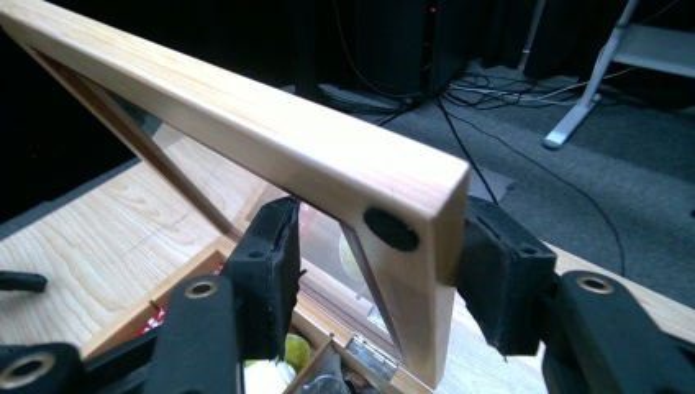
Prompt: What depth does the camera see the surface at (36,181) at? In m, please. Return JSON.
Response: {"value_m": 1.051}

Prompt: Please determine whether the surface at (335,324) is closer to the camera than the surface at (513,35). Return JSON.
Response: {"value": true}

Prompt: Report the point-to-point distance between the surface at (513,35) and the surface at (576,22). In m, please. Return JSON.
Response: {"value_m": 0.289}

